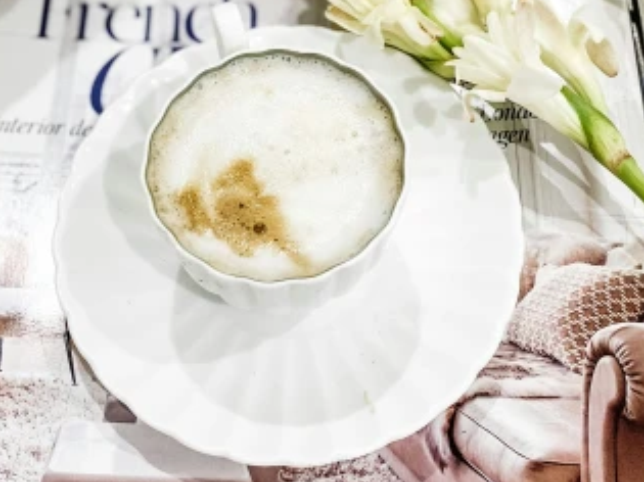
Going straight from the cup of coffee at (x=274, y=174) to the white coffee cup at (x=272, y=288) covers 3.4 cm.
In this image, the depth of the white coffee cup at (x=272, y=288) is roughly 43.2 cm.
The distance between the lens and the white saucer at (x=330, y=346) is 46.0 cm.
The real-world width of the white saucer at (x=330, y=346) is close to 13.5 cm.
